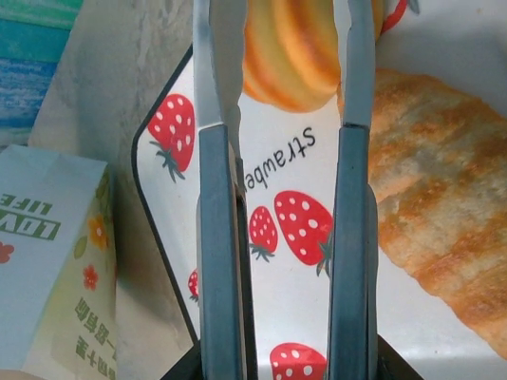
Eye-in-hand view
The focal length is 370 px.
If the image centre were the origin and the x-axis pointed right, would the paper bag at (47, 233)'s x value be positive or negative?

negative

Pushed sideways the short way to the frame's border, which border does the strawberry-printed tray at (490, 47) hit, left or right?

right

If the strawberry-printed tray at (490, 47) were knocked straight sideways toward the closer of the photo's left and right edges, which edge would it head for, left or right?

right

